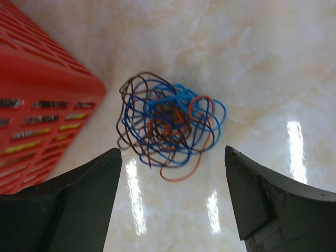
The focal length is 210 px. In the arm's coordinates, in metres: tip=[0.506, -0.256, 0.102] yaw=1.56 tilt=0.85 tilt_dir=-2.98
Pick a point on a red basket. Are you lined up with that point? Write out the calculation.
Red basket: pixel (37, 105)
Going straight down, the gripper lands at: (184, 142)
Offset right in the image ≈ -0.091 m
Offset up in the image ≈ 0.034 m
Image right, in the arm's axes = (cos(yaw), sin(yaw)) = (cos(1.56), sin(1.56)) = (0.011, 1.000)
Image up, in the arm's axes = (-sin(yaw), cos(yaw)) = (-1.000, 0.011)
Move = offset right * image right + offset up * image up = -0.091 * (0.011, 1.000) + 0.034 * (-1.000, 0.011) = (-0.035, -0.091) m
New position = tip + move = (0.506, -0.256) + (-0.035, -0.091) = (0.471, -0.347) m
Distance to move = sqrt((-0.035)^2 + (-0.091)^2) = 0.097 m
Lined up (within 0.02 m)? 0.097 >= 0.02, so no
